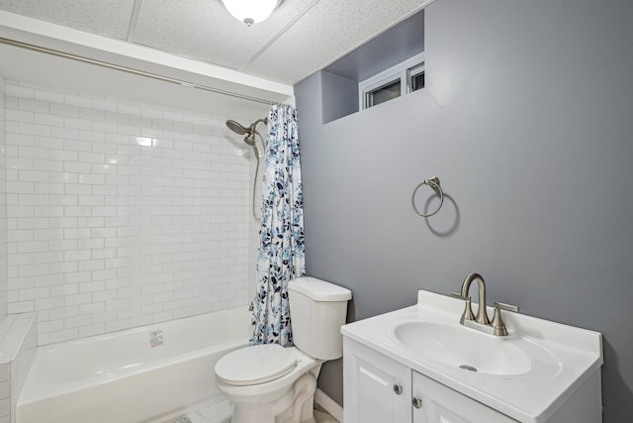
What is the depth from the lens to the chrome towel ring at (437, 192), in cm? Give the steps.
Opposite edges: (427, 178), (427, 218)
True size across the line of sight ≈ 18.5 cm
Apparent size = 218 - 178 = 40 px
Focal length ≈ 320 px
Depth = focal length * true size / apparent size = 320 * 18.5 / 40 = 148.0 cm
